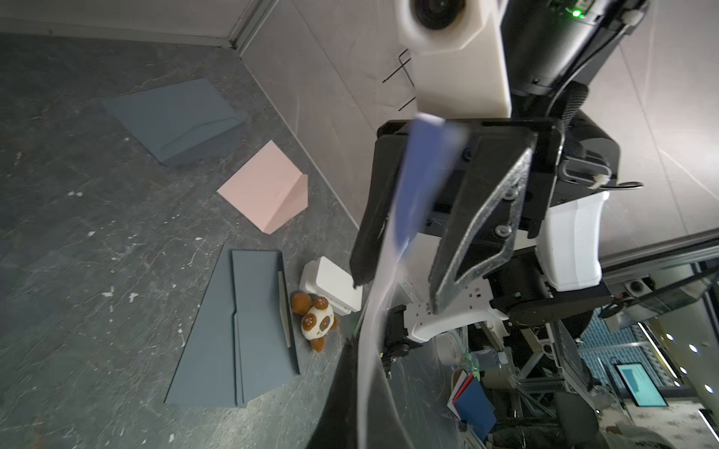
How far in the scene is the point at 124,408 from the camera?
285mm

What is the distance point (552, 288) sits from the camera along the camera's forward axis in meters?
0.342

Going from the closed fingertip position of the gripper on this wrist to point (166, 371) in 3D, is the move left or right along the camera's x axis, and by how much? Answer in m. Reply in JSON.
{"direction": "left", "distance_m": 0.248}

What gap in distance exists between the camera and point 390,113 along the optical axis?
684mm

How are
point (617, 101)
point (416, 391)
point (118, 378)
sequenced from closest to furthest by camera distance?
point (118, 378), point (617, 101), point (416, 391)

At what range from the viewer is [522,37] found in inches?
6.04

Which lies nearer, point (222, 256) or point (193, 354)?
point (193, 354)

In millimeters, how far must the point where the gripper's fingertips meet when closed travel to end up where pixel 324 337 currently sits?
483

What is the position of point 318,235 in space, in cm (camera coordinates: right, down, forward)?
(-10.1, 4.9, 64.3)

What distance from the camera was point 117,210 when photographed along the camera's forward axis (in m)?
0.347

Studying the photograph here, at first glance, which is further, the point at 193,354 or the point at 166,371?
the point at 193,354

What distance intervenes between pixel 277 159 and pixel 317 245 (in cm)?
22.6

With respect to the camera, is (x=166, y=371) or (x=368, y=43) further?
(x=368, y=43)

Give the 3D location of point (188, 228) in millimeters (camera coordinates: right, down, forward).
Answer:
(-277, 21, 410)

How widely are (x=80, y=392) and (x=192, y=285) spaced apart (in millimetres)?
145

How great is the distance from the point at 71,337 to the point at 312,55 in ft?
2.288

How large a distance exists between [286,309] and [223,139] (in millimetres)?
354

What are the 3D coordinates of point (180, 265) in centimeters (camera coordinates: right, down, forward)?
(-27.0, 7.2, 38.1)

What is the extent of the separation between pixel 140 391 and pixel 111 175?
0.893 ft

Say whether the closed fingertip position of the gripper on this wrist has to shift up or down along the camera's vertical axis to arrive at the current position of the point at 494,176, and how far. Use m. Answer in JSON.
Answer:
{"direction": "up", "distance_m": 0.066}

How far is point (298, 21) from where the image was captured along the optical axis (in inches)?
25.84

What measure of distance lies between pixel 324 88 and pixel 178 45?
33.8 cm

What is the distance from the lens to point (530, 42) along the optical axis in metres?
0.153

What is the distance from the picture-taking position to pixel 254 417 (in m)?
0.378

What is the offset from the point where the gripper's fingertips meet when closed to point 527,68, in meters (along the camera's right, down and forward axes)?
(0.109, -0.139, 0.066)

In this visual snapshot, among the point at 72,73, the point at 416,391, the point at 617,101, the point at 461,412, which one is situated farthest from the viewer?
the point at 461,412

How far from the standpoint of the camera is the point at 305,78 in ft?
2.354
